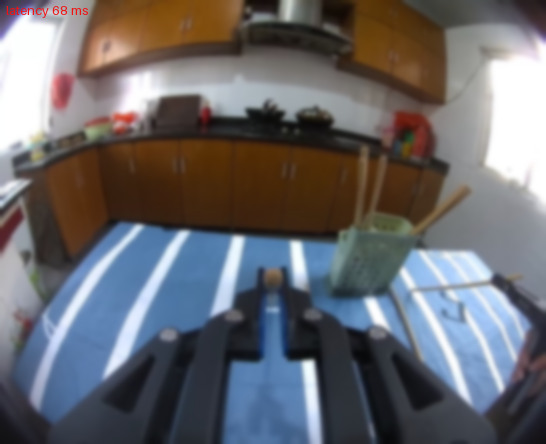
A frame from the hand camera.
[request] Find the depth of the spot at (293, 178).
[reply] about 1.46 meters
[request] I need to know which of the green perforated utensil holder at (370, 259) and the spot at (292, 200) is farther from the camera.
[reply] the spot at (292, 200)
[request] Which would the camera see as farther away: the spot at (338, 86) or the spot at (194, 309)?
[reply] the spot at (338, 86)
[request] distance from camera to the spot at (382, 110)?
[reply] about 1.73 meters
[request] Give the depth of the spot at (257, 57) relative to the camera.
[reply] about 1.46 meters
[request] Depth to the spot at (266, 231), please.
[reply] about 1.70 meters
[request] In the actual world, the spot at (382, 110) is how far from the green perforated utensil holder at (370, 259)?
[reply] about 2.11 meters
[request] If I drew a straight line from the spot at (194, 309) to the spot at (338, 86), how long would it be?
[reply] about 2.09 meters
